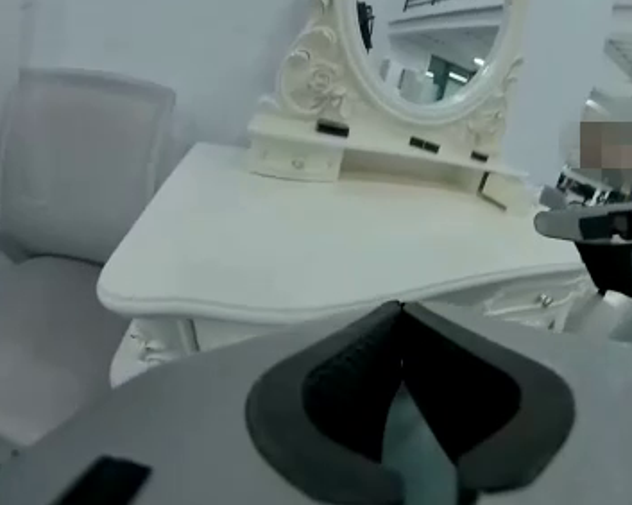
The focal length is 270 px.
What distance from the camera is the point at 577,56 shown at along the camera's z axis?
1.608 ft

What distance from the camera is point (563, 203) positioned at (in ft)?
2.591

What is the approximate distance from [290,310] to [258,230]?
13.5 cm

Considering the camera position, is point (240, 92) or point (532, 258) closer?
point (532, 258)

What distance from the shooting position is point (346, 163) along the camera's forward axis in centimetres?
59.3

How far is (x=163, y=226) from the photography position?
336mm

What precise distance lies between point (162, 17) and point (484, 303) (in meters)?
0.850

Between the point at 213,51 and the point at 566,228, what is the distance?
672mm

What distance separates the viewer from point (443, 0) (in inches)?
16.37

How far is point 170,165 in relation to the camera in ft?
1.992

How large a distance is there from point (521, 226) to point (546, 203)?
0.530 m

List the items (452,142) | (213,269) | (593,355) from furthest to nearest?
(452,142), (213,269), (593,355)

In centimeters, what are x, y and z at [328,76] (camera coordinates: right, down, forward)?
(0.9, -35.9, 48.5)

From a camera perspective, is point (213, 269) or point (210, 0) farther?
point (210, 0)

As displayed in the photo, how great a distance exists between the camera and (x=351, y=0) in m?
0.395

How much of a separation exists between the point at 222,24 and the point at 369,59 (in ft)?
1.078

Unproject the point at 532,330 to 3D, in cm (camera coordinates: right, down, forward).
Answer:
(6.6, 3.0, 7.1)

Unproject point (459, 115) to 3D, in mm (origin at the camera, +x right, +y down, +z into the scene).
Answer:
(367, -352, 573)

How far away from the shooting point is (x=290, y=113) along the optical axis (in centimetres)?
53.0

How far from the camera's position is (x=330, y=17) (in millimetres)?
414

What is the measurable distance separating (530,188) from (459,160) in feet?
0.702

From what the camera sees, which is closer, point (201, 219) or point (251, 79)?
point (201, 219)

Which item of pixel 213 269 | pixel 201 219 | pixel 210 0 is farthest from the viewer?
pixel 210 0
